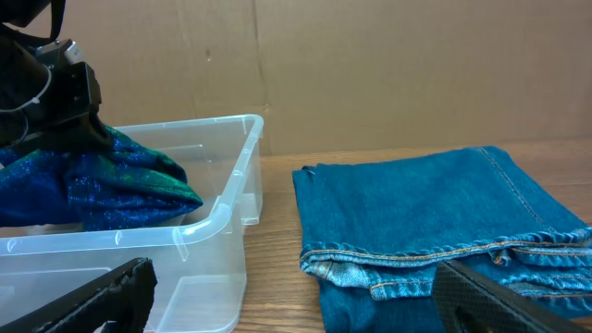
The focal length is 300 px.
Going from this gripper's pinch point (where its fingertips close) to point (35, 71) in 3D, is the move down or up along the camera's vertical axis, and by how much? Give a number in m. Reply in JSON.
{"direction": "up", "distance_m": 0.118}

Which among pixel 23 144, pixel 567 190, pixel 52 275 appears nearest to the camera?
pixel 52 275

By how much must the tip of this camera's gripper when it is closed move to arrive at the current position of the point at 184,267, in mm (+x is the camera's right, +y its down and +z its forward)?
(-81, 42, 129)

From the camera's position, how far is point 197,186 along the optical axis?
486 mm

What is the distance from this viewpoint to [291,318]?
0.29m

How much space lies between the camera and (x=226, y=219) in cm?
22.1

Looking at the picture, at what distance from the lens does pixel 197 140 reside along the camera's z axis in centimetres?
45.7

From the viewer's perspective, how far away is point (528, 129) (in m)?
0.59

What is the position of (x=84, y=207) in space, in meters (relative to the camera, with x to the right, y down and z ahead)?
(-0.217, 0.044, 0.309)

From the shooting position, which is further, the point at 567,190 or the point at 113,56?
the point at 113,56

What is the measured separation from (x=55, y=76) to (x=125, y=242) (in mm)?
196

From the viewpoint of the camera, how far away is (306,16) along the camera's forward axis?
53.7 cm

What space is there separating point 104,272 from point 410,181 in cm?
34.4

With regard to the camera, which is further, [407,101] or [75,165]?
[407,101]

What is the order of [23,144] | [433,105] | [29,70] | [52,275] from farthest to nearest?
[433,105]
[23,144]
[29,70]
[52,275]

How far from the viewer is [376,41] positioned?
0.55 m

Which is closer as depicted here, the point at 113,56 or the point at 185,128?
the point at 185,128

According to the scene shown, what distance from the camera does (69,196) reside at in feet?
1.00

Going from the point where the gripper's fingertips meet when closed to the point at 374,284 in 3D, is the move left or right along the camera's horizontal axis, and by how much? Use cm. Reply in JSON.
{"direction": "right", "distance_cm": 6.8}

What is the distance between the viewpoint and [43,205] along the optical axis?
0.32 m

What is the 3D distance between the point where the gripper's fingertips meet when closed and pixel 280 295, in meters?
0.24

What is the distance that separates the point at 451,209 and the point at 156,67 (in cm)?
57.1

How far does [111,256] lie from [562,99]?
2.475ft

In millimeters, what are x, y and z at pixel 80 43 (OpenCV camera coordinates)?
(-417, -238, 583)

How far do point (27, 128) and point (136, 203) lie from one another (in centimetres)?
11.9

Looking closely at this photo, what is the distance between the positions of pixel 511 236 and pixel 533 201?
0.234 ft

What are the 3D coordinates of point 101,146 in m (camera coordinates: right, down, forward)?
(-0.207, -0.020, 0.322)
